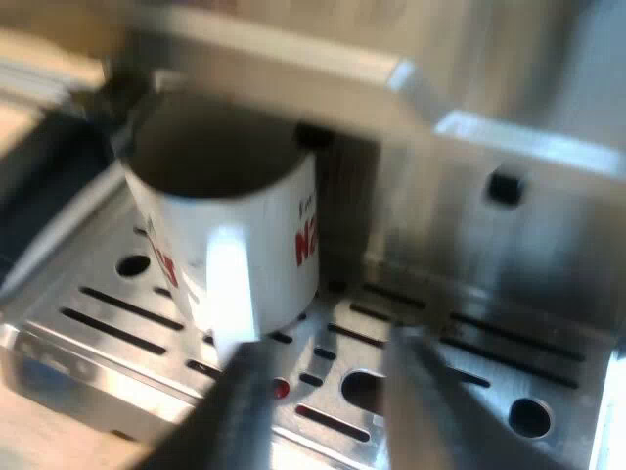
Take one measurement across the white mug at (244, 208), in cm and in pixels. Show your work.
True size: about 7.8 cm
Edges: (152, 245), (314, 182)
Apparent size = sqrt((314 - 152)^2 + (245 - 182)^2) = 174 px
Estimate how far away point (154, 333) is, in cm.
32.4
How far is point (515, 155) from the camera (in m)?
0.134
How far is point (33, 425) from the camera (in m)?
0.347
